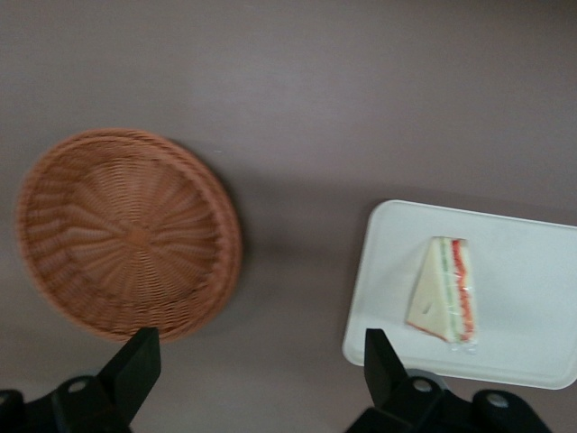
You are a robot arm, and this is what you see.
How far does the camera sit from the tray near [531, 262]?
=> approx. 20.0in
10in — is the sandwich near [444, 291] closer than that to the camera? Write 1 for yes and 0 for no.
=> 0
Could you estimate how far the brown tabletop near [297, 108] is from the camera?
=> approx. 18.1in
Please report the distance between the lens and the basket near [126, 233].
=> approx. 19.3in
